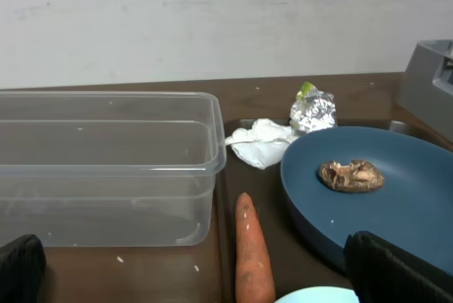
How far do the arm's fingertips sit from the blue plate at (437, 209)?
33.1 cm
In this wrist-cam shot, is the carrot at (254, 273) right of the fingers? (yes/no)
yes
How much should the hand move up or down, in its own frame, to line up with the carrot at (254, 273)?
down by 12.1 cm
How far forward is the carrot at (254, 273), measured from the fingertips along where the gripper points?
9.5 cm
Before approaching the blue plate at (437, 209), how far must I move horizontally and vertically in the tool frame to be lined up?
right by 24.2 cm, down by 13.3 cm
